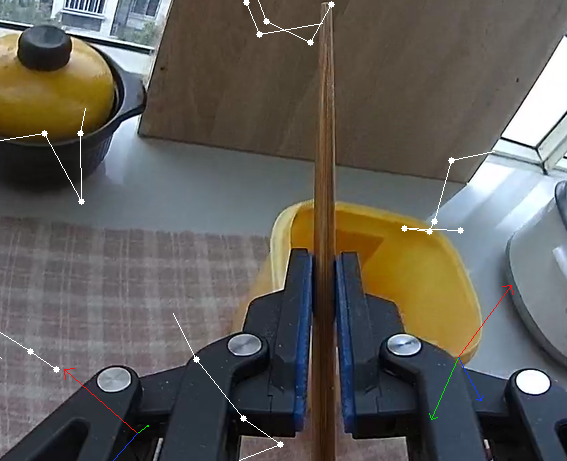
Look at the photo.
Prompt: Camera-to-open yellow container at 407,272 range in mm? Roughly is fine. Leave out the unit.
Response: 315

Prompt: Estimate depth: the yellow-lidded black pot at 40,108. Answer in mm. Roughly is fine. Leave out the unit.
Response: 275

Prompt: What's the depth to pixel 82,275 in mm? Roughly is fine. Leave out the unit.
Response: 307

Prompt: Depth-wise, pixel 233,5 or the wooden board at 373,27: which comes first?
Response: pixel 233,5

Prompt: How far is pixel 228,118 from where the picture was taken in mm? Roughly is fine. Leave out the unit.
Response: 443

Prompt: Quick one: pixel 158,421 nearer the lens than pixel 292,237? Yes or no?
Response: yes

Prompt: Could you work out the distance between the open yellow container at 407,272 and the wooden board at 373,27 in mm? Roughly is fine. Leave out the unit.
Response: 267

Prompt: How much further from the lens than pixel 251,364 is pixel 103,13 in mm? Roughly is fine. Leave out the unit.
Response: 357

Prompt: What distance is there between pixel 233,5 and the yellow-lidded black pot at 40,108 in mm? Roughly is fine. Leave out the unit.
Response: 197

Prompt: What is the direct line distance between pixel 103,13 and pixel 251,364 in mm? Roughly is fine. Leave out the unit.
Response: 509

